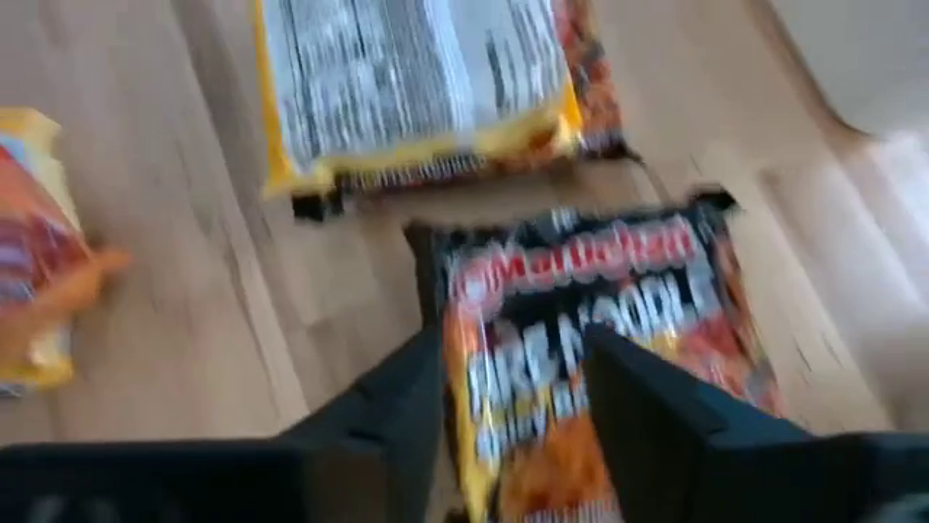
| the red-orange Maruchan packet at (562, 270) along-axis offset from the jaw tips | 6.6 centimetres |
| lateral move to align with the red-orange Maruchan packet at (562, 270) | Right 2.2 centimetres |
